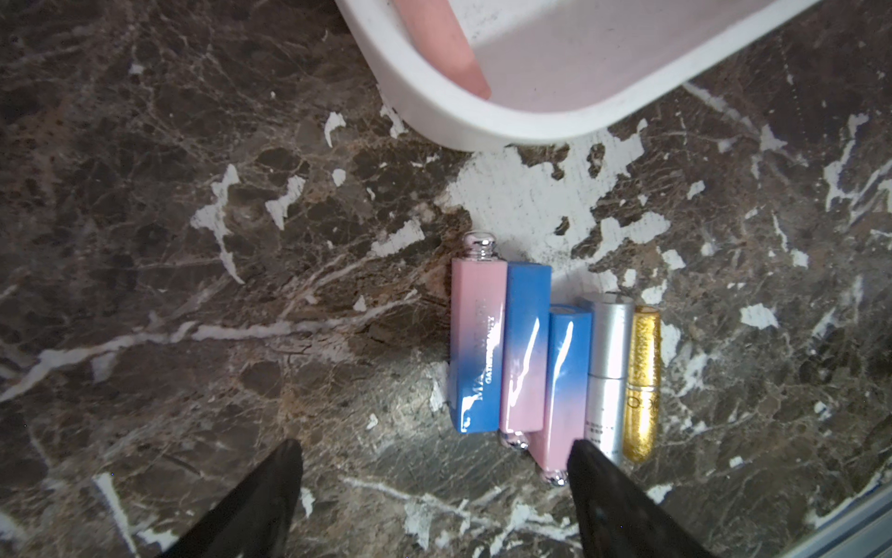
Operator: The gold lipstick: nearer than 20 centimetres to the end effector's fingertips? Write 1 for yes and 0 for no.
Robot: 1
